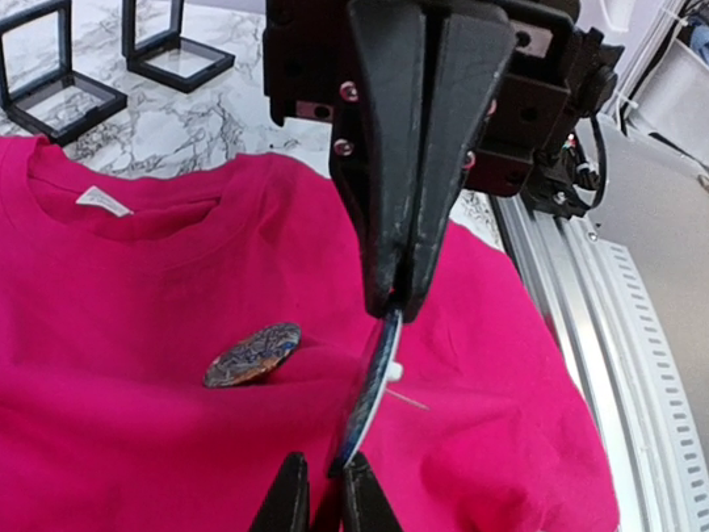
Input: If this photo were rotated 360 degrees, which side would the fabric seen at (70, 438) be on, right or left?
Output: left
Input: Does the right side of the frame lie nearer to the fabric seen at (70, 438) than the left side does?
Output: no
